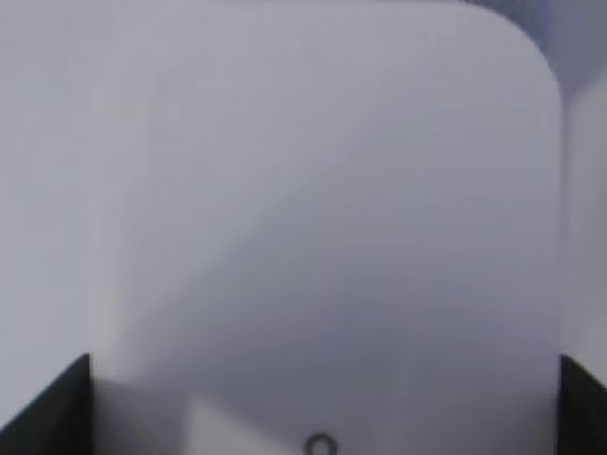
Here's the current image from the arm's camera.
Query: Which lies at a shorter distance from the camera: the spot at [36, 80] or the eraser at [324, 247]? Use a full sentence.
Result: Of the spot at [36, 80] and the eraser at [324, 247], the lower depth value goes to the eraser at [324, 247].
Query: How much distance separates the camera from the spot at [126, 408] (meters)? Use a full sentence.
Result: The distance from the camera to the spot at [126, 408] is 0.106 meters.
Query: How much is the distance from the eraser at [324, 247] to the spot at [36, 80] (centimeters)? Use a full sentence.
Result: The eraser at [324, 247] and the spot at [36, 80] sit about 10.9 centimeters from each other.
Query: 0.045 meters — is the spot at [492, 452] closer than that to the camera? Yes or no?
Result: no
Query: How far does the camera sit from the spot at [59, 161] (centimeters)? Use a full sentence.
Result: Looking through the camera, the spot at [59, 161] is about 18.7 centimeters away.
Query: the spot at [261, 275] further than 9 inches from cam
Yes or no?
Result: no
